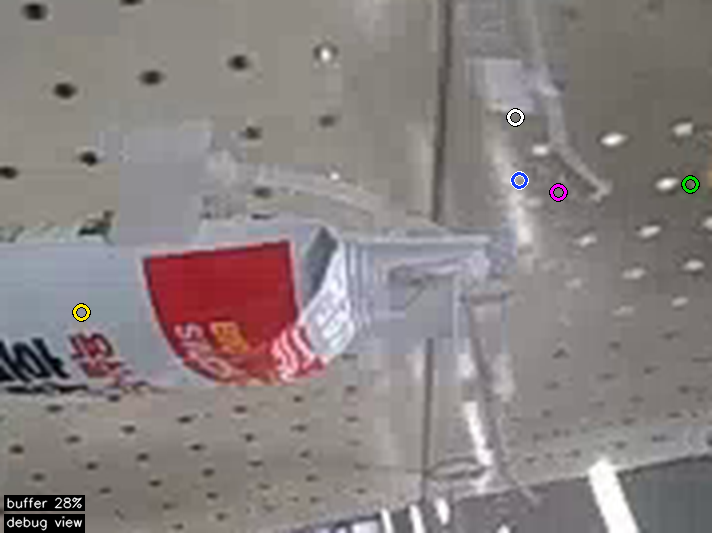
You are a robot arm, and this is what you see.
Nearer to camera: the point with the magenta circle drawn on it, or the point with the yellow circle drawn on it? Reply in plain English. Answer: The nearer to the camera, of the point with the magenta circle drawn on it and the point with the yellow circle drawn on it, is the point with the yellow circle drawn on it.
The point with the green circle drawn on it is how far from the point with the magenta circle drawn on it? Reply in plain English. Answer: The point with the magenta circle drawn on it and the point with the green circle drawn on it are 59 millimeters apart.
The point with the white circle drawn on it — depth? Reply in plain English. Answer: From the lens, the point with the white circle drawn on it is about 326 millimeters away.
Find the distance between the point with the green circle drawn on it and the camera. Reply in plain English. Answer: The estimated depth of the point with the green circle drawn on it from the camera is 371 millimeters.
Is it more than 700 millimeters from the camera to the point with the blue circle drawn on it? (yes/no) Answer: No
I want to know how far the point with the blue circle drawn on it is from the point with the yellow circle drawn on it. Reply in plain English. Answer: Measured point to point, the point with the blue circle drawn on it and the point with the yellow circle drawn on it are 269 millimeters apart.
